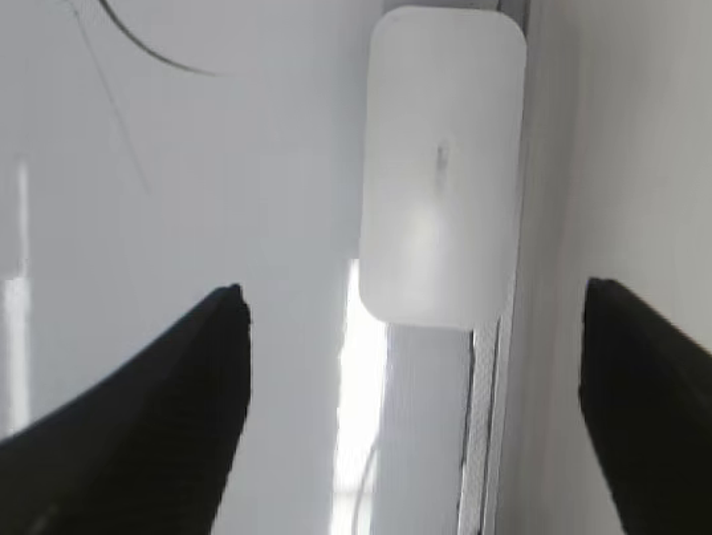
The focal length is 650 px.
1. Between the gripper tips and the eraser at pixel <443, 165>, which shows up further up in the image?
The eraser at pixel <443, 165>
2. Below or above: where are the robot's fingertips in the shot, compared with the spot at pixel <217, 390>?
Above
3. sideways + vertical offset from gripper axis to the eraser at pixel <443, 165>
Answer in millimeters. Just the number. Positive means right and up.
(16, -29)
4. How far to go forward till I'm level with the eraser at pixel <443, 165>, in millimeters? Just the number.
153
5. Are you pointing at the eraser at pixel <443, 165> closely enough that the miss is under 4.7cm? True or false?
True
